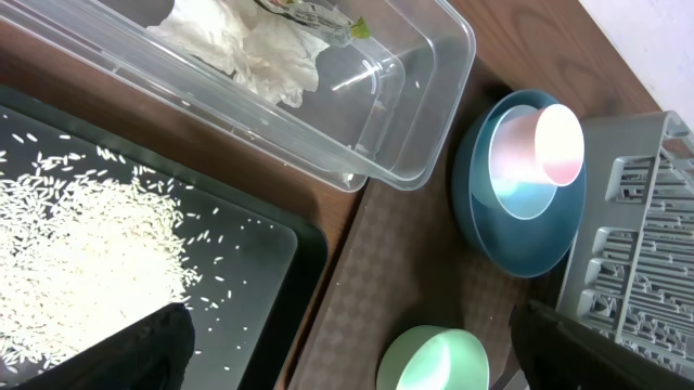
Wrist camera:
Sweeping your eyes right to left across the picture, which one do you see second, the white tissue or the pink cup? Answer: the white tissue
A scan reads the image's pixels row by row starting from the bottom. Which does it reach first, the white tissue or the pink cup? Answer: the pink cup
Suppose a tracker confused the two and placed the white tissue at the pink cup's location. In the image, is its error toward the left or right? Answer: right
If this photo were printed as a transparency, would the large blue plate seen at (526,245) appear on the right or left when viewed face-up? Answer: right
